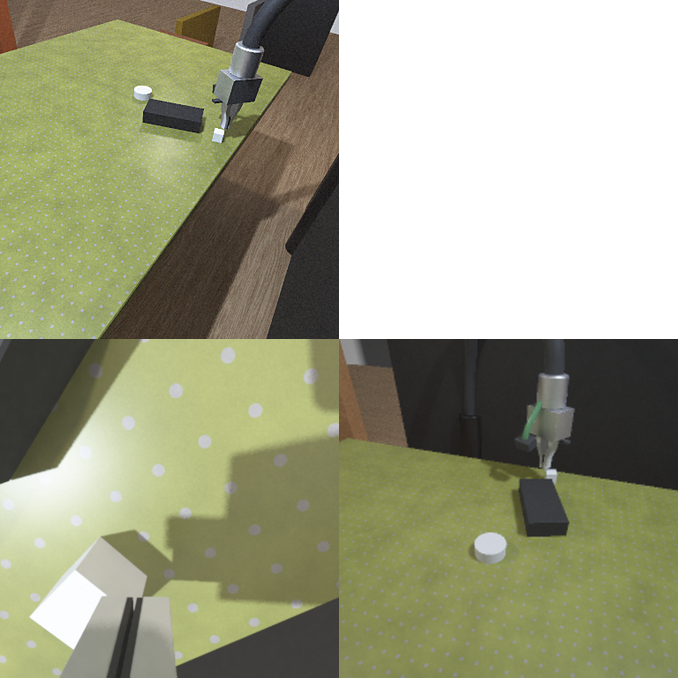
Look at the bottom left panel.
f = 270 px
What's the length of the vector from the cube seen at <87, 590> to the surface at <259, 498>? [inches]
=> 2.7 inches
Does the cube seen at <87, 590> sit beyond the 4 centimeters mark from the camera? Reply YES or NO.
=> YES
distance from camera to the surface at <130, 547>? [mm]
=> 108 millimeters
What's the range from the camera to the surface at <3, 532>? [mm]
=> 109 millimeters
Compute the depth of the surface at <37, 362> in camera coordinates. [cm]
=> 6.7 centimeters
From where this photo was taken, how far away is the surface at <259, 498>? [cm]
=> 9.8 centimeters
